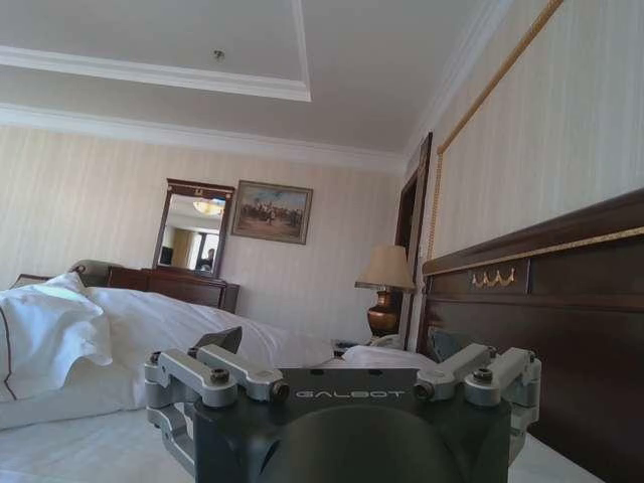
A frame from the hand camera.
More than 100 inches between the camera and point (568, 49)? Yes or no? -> No.
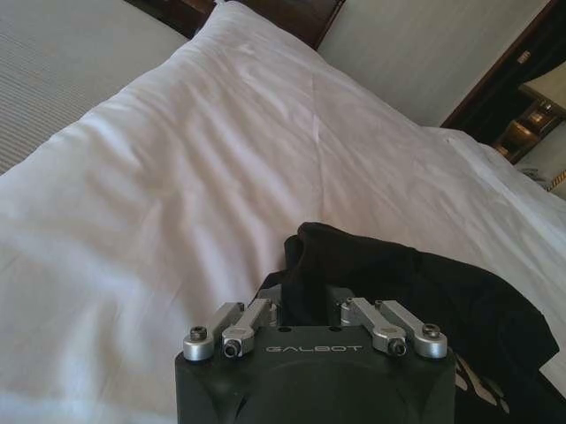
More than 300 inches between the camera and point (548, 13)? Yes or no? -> No.
